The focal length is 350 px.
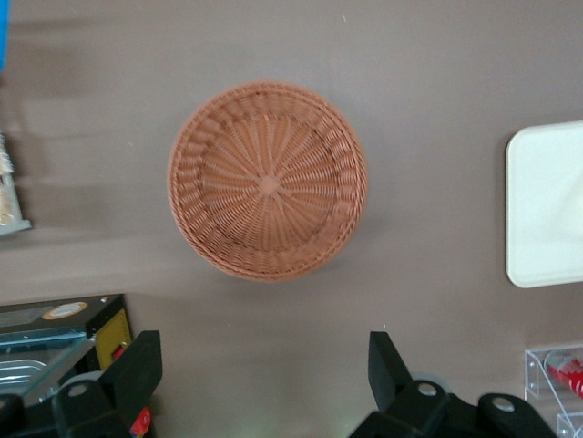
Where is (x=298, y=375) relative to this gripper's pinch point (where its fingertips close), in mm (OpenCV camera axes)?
(20, 224, 480)

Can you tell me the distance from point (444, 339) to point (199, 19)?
669 millimetres

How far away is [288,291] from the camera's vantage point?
612 millimetres

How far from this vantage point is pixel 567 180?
0.575 m

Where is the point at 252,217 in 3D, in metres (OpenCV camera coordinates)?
(-0.067, -0.010, 0.573)

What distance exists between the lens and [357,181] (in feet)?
1.731

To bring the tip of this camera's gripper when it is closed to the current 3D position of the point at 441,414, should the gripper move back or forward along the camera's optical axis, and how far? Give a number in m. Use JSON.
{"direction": "back", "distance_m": 0.069}

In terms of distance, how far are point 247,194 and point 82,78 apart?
0.312 meters

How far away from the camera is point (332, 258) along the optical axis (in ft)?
1.971

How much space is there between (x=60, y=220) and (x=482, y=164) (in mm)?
703

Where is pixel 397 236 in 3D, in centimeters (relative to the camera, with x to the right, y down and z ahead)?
(17.4, 2.2, 59.5)

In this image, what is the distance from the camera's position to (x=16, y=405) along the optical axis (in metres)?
0.104

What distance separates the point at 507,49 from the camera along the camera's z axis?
54.0cm

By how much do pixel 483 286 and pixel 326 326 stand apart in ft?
0.924

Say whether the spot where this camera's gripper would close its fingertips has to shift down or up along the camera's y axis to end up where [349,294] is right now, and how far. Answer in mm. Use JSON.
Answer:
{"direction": "down", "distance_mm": 70}

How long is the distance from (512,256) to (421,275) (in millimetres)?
157

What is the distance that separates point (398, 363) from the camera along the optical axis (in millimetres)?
120

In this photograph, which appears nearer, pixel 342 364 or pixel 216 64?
pixel 216 64

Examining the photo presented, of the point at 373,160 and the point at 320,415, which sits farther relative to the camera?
the point at 320,415

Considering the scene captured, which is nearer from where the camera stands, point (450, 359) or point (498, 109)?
point (498, 109)

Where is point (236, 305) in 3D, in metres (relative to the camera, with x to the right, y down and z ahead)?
(-0.101, 0.142, 0.617)

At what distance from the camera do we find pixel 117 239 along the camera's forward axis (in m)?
0.594

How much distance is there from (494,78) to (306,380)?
0.597m

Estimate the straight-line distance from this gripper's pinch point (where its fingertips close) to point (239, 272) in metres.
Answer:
0.386

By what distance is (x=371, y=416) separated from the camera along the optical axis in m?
0.087

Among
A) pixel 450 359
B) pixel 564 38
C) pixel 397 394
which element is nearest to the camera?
pixel 397 394

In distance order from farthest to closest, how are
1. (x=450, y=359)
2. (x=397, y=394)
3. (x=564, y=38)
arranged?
(x=450, y=359) → (x=564, y=38) → (x=397, y=394)
